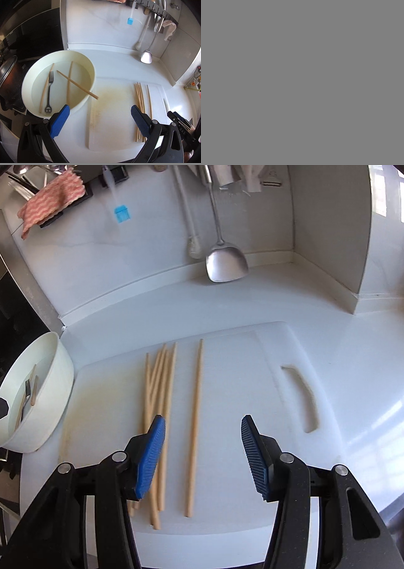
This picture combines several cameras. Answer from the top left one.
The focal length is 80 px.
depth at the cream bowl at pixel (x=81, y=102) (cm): 17.5
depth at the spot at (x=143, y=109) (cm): 24.3
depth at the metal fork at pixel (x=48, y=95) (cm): 21.9
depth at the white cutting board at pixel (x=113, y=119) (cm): 22.1
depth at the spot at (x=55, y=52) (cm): 27.9
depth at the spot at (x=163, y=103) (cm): 27.4
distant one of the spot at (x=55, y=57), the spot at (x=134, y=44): spot at (x=134, y=44)
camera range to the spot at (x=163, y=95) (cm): 30.2
